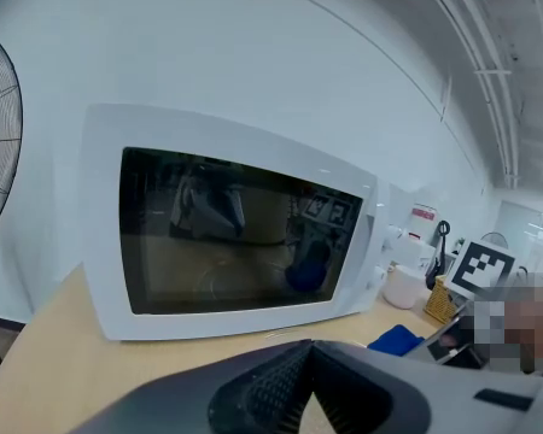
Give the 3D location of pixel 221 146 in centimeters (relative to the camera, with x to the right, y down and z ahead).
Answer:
(-4.5, -6.3, 16.4)

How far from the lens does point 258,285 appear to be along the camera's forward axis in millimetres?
213

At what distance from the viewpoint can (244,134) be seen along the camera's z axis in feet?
0.548

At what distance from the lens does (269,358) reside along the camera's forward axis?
0.072 metres

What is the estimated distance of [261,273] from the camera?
0.692ft

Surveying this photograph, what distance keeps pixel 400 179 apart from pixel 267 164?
1.492 metres

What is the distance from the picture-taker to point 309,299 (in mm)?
243

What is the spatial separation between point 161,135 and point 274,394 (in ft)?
0.639

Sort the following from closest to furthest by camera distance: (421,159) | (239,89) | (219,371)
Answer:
(219,371), (239,89), (421,159)

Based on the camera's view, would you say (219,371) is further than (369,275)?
No

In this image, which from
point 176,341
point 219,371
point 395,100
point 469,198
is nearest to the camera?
point 219,371

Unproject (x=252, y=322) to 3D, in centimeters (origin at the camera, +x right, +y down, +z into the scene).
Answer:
(-2.9, 13.7, 21.9)

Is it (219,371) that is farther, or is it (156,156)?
(156,156)

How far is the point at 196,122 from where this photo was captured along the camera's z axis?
0.153 meters

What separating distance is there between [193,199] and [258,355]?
142 mm

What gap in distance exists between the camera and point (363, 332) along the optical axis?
0.825 feet

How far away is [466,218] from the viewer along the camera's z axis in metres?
1.957

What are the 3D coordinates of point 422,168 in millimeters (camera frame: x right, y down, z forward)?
(1349, -515, 1322)

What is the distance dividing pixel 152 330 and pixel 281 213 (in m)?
0.203

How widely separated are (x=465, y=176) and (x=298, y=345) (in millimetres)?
3169

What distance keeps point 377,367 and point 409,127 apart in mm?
1750

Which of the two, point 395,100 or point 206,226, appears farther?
point 395,100

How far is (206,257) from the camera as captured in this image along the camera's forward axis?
0.188 metres
